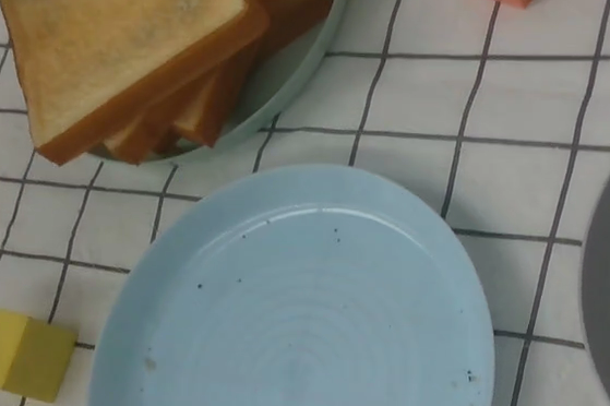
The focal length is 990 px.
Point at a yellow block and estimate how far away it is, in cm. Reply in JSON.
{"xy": [13, 354], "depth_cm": 45.9}
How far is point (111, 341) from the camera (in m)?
0.45
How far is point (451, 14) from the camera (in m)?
0.44
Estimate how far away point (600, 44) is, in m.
0.40
